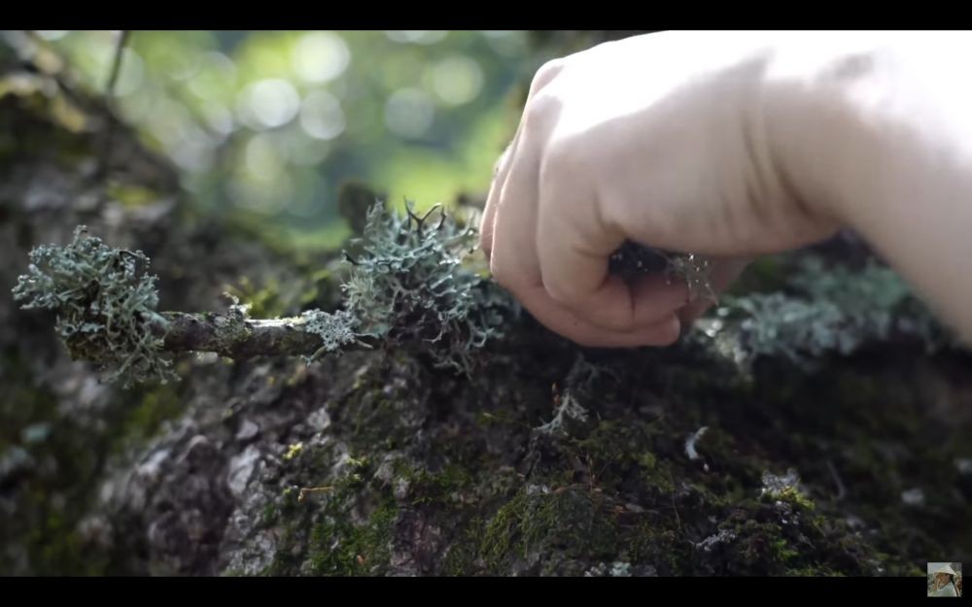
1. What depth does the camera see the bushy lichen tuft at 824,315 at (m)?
0.379 meters
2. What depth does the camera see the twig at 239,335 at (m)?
0.293 meters
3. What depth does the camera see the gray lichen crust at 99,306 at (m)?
0.280 meters
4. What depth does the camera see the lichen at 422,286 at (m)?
0.310 meters
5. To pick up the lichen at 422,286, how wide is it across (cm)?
4.8 centimeters
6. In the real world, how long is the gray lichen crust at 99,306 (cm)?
4.8 centimeters
